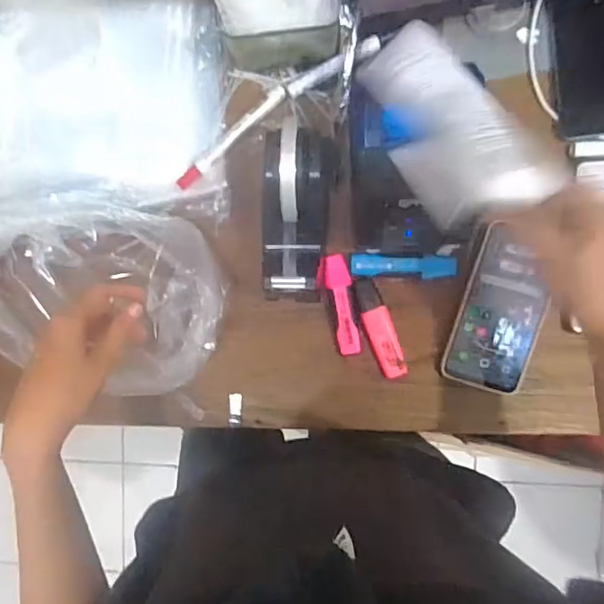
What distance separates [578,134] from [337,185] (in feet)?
0.76

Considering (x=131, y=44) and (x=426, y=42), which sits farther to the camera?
(x=131, y=44)

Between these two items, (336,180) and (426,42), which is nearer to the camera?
(426,42)

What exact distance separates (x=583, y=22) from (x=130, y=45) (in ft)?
1.46

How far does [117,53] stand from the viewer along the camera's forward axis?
0.57 metres

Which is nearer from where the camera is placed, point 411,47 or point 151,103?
point 411,47

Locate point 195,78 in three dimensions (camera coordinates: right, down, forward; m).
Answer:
(-0.113, -0.233, 0.576)

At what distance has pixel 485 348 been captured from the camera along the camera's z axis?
1.864 feet

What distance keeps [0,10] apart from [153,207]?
25.1 centimetres

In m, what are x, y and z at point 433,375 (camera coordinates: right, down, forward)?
(0.135, 0.078, 0.577)

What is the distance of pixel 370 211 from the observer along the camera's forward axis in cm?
55.2

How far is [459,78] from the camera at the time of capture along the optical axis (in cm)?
42.7

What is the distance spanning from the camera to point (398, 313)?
1.915ft

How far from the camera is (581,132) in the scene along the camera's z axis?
0.56 m

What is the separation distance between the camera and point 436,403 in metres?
0.58

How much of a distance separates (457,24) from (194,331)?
1.312 feet

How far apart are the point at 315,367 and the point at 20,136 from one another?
40.4 cm

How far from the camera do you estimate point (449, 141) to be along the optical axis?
42.4 centimetres

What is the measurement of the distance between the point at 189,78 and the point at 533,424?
1.652 ft

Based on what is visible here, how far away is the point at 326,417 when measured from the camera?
58.8 cm

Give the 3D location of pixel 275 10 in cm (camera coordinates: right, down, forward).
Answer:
(-2.7, -26.6, 51.7)
